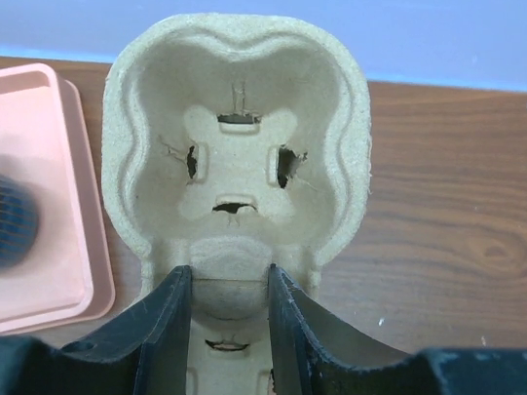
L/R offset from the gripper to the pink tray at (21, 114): left: 20 centimeters
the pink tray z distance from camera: 35 centimeters
